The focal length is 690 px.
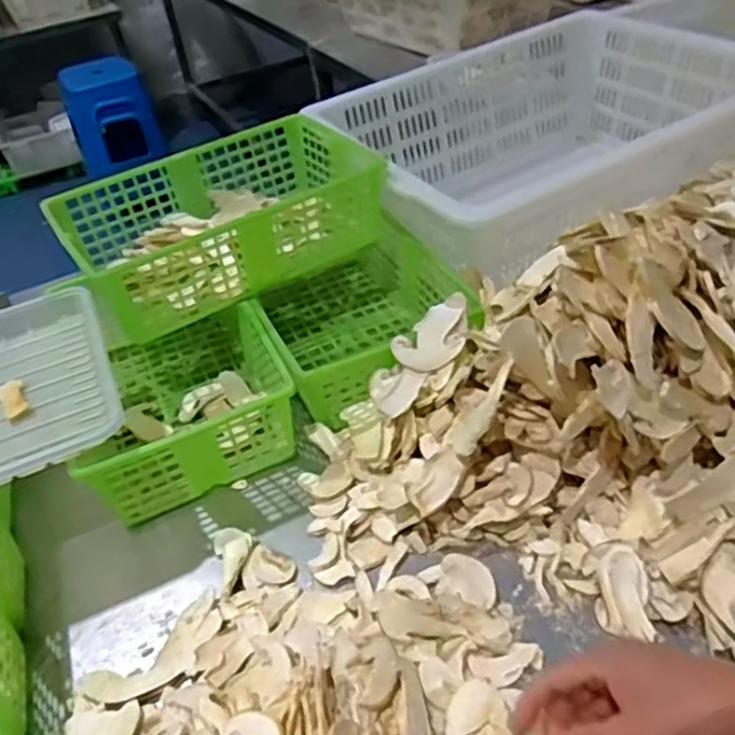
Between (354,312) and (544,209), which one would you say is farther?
(544,209)

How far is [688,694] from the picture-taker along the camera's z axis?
0.399m

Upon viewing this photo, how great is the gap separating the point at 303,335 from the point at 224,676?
448 mm

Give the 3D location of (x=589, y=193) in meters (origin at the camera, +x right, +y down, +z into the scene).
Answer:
(0.361, -0.283, 1.128)

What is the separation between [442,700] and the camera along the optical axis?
51.5 cm

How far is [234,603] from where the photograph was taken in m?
0.598

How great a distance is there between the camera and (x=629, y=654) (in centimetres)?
41.9

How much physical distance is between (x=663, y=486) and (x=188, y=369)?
556 millimetres

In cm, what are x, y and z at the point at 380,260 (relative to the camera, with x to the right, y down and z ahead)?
(1.8, -15.1, 98.2)

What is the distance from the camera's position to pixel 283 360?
0.698 metres

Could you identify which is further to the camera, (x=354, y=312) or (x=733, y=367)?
(x=354, y=312)

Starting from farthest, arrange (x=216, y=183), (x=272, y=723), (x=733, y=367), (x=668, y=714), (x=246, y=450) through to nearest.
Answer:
(x=216, y=183)
(x=246, y=450)
(x=733, y=367)
(x=272, y=723)
(x=668, y=714)

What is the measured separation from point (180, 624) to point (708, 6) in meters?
1.715

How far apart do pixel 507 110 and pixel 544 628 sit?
2.836ft

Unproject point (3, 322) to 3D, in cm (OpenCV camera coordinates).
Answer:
(-40.9, -5.1, 77.7)

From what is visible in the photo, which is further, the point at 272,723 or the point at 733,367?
the point at 733,367

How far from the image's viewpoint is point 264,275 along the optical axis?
2.529 feet

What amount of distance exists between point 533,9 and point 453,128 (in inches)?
31.78

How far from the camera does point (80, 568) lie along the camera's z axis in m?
0.682

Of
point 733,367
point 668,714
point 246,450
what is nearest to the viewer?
point 668,714

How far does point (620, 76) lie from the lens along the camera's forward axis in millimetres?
1110

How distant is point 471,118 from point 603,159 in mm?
222

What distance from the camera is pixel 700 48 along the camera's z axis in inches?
37.60
